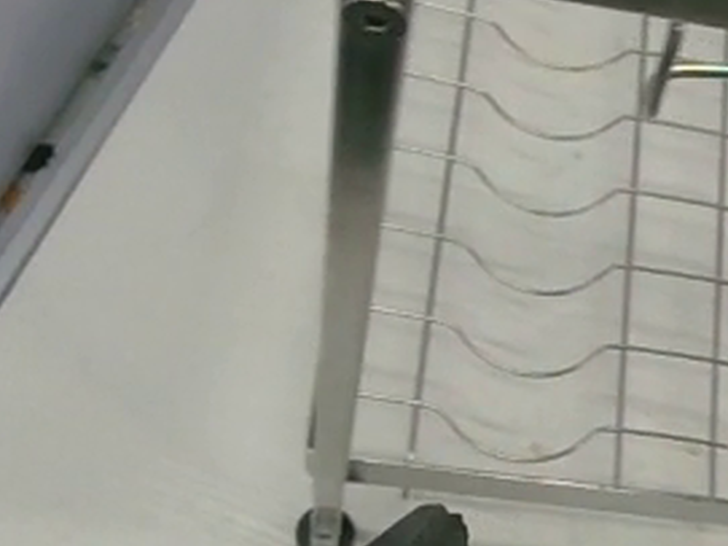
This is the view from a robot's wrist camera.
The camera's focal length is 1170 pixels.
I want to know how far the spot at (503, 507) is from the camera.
about 49.3 cm
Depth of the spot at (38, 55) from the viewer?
about 57.1 cm
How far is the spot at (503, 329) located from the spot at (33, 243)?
about 20.1 cm
